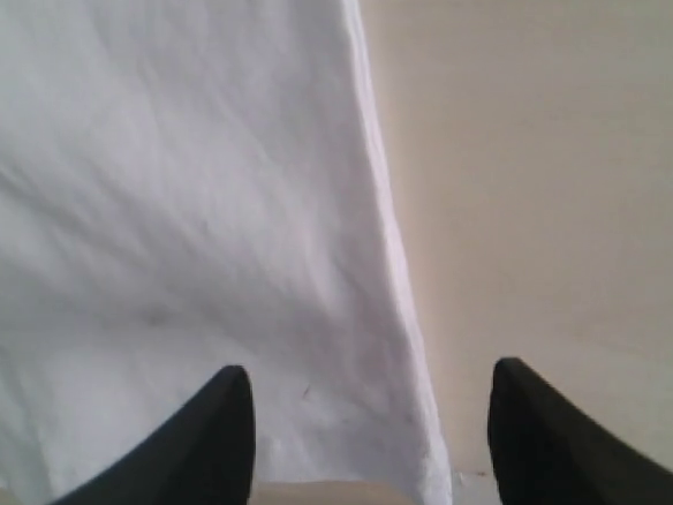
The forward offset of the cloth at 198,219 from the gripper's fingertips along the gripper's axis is 3.8 centimetres.
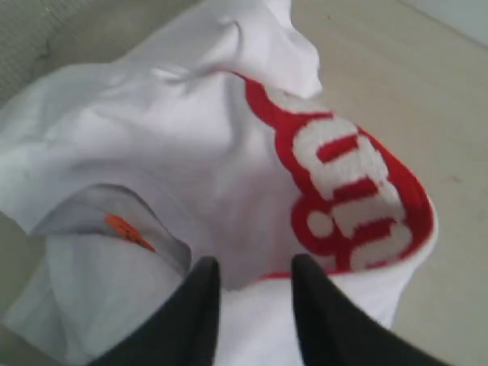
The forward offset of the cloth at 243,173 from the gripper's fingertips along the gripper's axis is 16.0 centimetres.
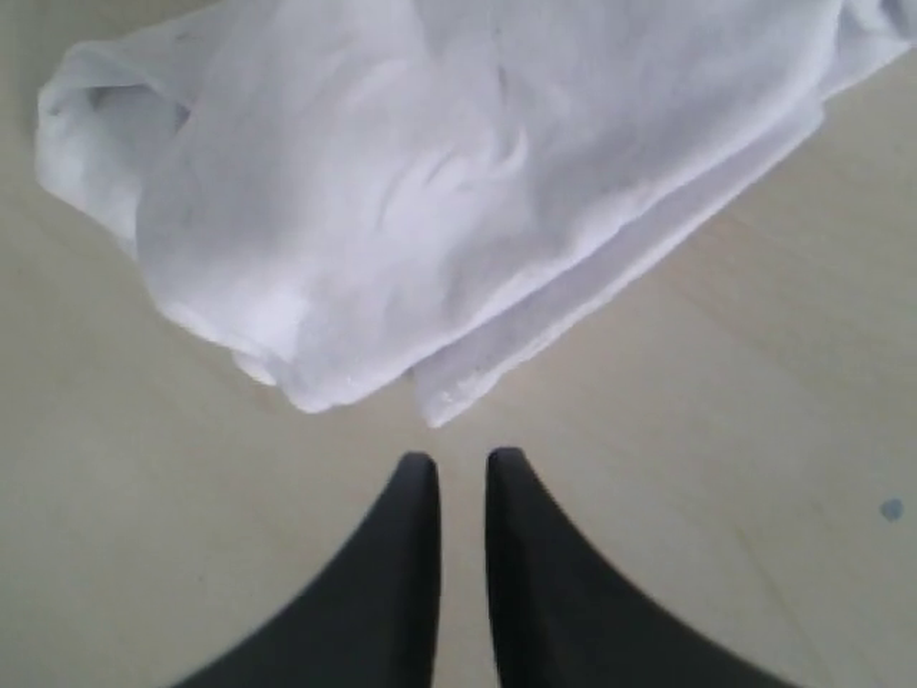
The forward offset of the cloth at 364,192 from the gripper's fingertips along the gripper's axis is 9.2 centimetres.
